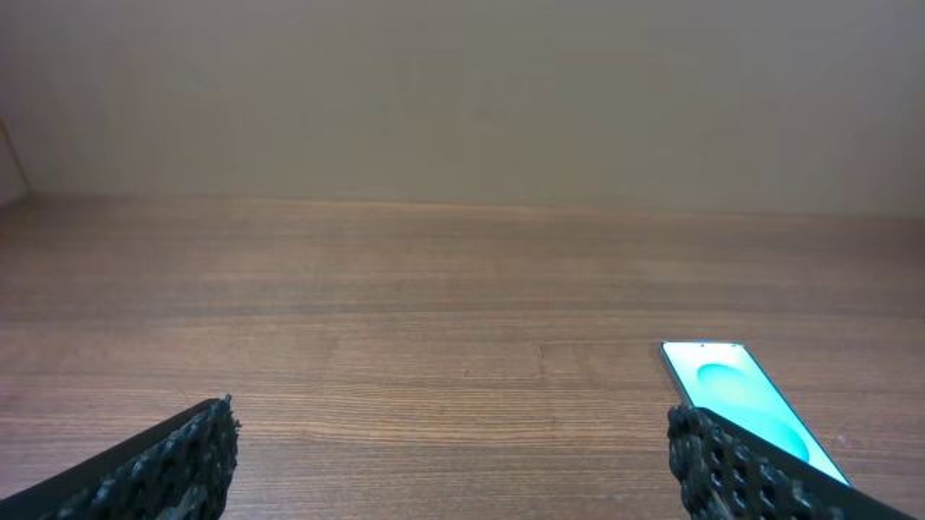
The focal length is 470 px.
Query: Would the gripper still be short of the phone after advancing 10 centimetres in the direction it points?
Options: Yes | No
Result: Yes
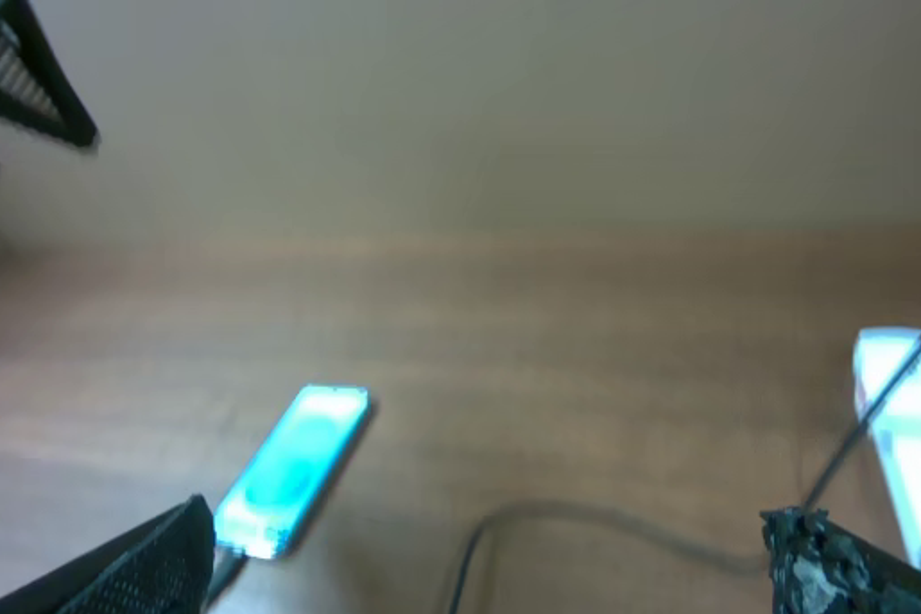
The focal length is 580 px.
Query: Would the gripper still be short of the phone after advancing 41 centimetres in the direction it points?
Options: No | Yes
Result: No
